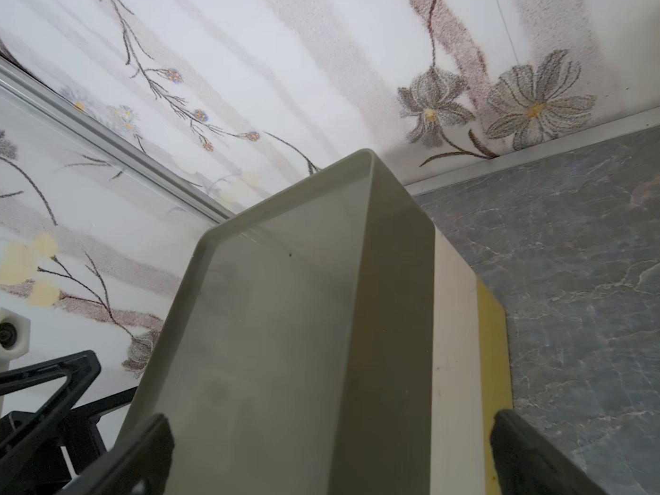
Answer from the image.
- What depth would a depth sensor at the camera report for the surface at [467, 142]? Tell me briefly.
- The z-distance from the camera to the surface at [467, 142] is 0.417 m.
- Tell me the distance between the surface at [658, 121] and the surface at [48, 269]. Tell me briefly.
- The surface at [658, 121] and the surface at [48, 269] sit about 0.801 m from each other.
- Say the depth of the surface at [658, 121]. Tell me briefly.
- From the lens, the surface at [658, 121] is about 0.309 m away.
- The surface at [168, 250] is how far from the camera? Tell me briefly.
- In this image, the depth of the surface at [168, 250] is roughly 0.632 m.
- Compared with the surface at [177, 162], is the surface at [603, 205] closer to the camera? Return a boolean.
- true
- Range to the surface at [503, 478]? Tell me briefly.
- From where the picture was taken, the surface at [503, 478] is about 0.089 m away.
